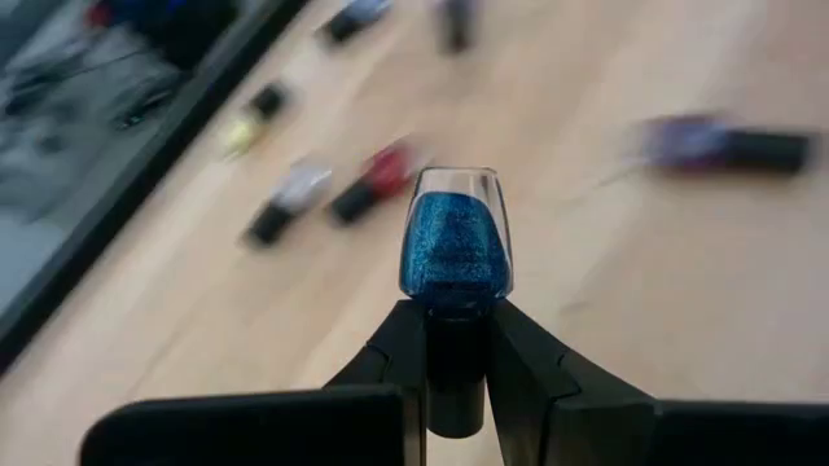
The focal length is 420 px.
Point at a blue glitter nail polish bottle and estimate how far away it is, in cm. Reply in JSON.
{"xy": [456, 260], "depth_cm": 8.9}
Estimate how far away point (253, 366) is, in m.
0.223
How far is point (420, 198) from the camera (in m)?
0.097
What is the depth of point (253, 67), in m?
0.337
